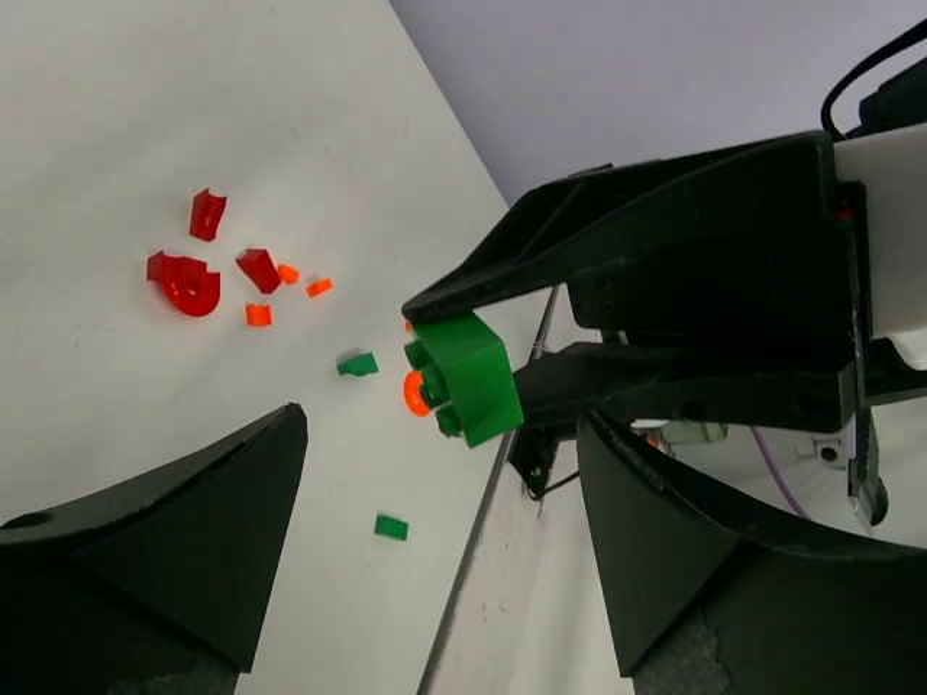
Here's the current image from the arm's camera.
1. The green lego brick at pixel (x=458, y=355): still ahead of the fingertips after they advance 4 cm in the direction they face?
Nope
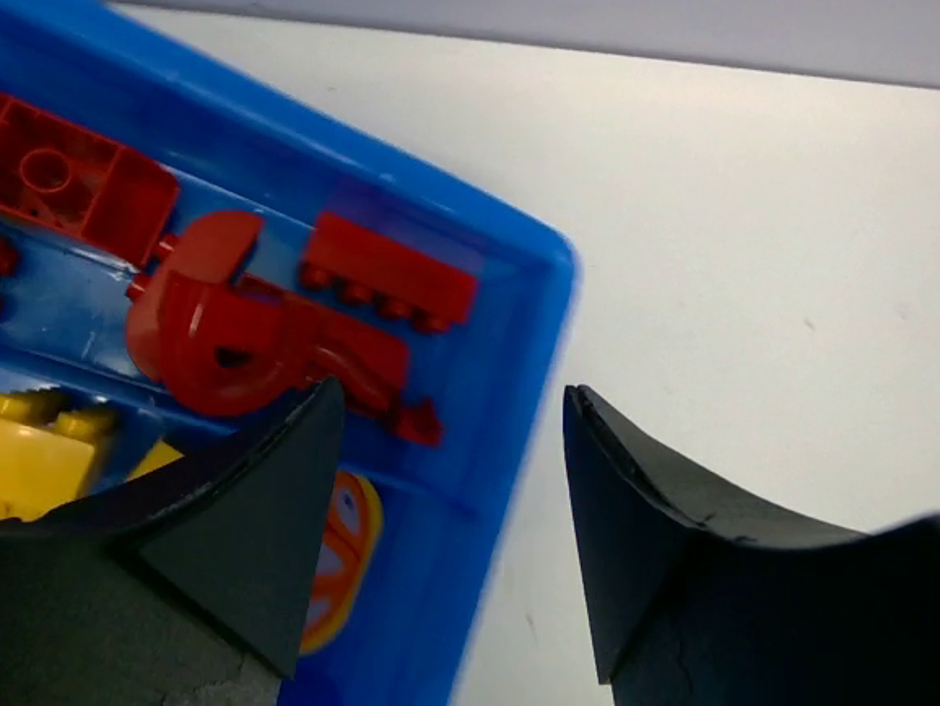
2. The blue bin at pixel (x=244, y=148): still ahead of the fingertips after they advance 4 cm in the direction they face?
Yep
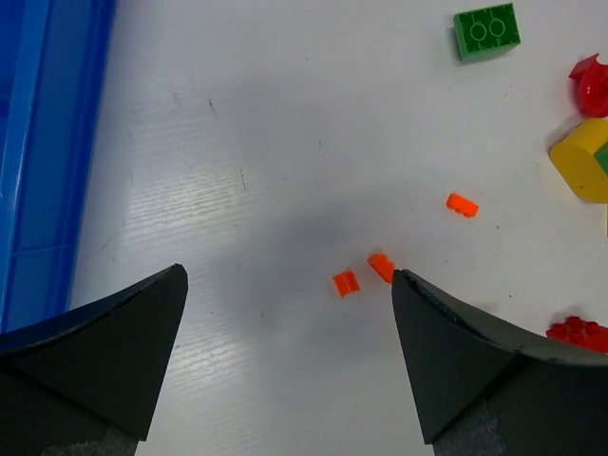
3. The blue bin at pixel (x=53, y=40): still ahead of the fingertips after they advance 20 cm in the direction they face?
Nope
